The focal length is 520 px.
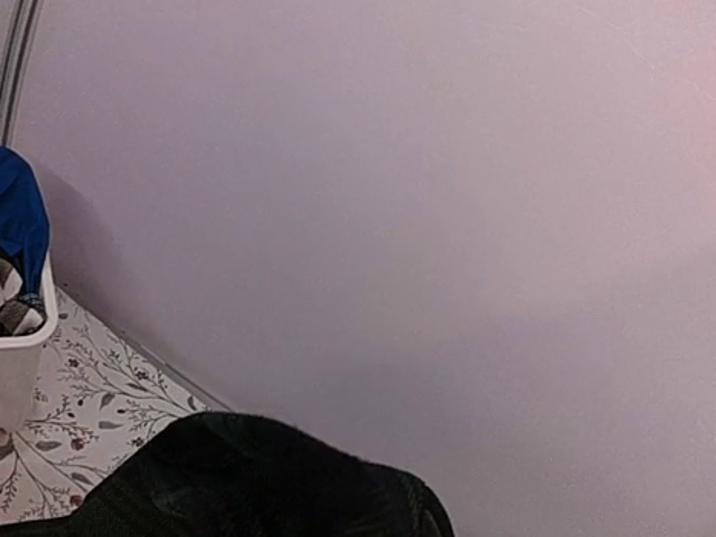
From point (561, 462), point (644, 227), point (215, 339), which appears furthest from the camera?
point (215, 339)

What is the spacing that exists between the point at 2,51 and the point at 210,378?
572 mm

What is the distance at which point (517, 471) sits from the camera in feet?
1.863

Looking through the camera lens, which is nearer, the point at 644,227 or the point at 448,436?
the point at 644,227

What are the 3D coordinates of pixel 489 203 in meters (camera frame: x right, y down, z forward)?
(0.126, -0.062, 0.487)

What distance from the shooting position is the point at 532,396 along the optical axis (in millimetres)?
533

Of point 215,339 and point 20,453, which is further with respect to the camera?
point 215,339

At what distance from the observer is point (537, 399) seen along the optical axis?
53.1cm

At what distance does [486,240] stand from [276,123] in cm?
24.8

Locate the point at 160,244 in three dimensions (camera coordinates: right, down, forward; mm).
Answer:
(-252, -30, 632)

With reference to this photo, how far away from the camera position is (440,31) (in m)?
0.451

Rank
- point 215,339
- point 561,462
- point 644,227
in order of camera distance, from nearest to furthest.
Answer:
point 644,227 → point 561,462 → point 215,339

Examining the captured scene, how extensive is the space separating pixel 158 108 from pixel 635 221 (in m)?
0.537

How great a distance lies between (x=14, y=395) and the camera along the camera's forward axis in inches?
16.93

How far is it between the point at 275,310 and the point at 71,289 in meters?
0.363

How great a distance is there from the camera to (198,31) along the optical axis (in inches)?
20.81

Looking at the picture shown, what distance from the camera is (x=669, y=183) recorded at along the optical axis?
0.422m

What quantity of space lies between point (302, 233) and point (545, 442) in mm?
359

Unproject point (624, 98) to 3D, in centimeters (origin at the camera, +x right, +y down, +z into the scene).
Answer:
(24.1, -15.4, 41.4)

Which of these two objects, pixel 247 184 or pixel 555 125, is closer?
pixel 555 125

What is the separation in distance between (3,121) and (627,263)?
2.828ft

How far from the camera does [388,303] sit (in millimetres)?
553

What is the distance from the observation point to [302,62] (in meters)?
0.504
